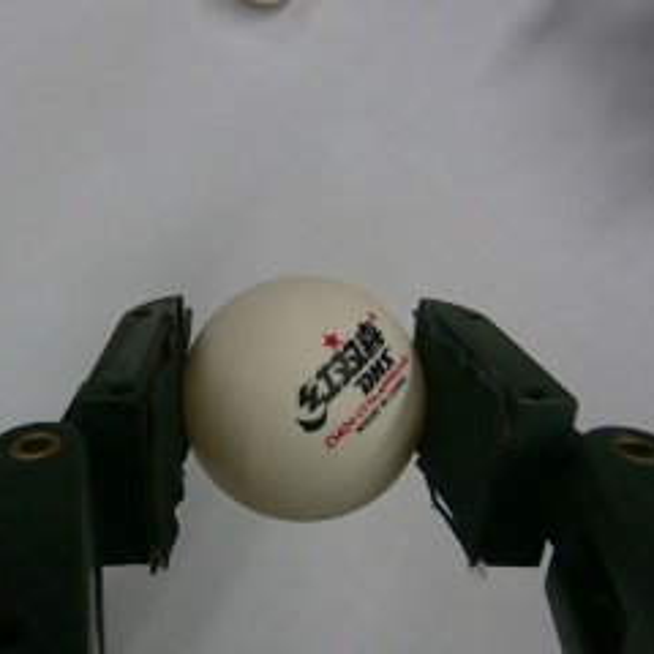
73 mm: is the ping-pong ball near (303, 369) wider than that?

No.

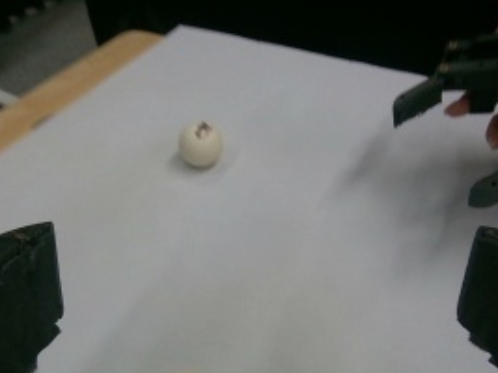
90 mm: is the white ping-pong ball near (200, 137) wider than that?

No.

